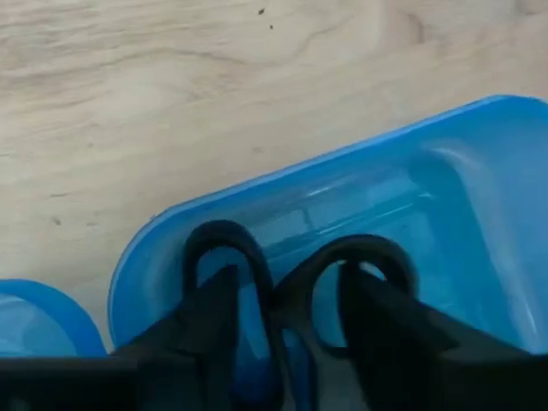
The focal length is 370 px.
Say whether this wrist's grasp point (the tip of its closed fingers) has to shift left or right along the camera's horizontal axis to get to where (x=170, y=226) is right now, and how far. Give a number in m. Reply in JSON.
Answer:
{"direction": "left", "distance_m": 0.035}

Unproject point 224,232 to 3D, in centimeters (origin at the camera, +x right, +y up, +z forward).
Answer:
(-1.6, -0.8, 11.4)

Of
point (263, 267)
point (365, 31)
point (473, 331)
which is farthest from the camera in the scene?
point (365, 31)

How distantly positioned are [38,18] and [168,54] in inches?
1.65

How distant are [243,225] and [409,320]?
2.37 inches

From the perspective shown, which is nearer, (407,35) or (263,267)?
(263,267)

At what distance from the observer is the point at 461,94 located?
146 mm

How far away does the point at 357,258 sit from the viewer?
0.390ft

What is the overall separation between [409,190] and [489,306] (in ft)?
0.163

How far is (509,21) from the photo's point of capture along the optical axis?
0.152m

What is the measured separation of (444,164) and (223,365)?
9.9 cm

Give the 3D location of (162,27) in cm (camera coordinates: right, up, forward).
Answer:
(-3.7, 5.9, 12.2)

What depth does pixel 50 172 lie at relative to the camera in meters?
0.111

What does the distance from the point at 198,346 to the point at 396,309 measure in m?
0.041

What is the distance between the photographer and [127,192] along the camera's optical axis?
0.381ft

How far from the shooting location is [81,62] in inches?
4.54

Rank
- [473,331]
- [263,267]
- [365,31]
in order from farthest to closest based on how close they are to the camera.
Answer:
1. [365,31]
2. [263,267]
3. [473,331]

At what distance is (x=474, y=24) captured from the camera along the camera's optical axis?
0.488ft

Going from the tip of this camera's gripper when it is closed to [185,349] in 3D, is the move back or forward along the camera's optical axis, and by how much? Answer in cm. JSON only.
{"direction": "back", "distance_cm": 5.0}

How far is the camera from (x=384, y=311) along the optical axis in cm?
7.7

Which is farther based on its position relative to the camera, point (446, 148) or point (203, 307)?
point (446, 148)

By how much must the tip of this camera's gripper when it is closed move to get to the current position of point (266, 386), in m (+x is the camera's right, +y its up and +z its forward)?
(-0.005, -0.036, 0.005)

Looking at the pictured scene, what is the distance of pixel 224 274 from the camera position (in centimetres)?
9.6

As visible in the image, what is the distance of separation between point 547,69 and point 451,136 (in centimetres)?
6.3

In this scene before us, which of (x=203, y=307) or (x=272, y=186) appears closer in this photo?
(x=203, y=307)

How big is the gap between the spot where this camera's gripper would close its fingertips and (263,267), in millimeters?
8

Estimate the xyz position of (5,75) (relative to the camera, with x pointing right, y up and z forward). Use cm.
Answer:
(-8.4, 4.1, 11.0)
